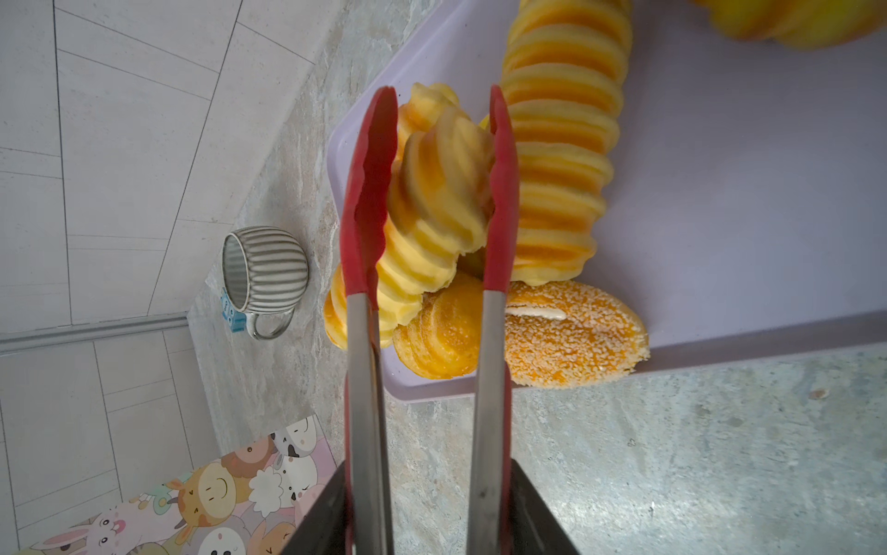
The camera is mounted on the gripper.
The striped mug or the sesame bun: which is closer to the fingertips of the gripper?
The sesame bun.

Look at the lilac tray seen at (x=744, y=192): is the striped mug to its left or its right in the photo?
Left.

If a person carried the lilac tray seen at (x=744, y=192) to the striped mug, would they be moving it farther from the camera or closer to the camera?
Farther.

In the picture, does the path from the sesame bun to the lilac tray seen at (x=744, y=192) go down or up?
Up.

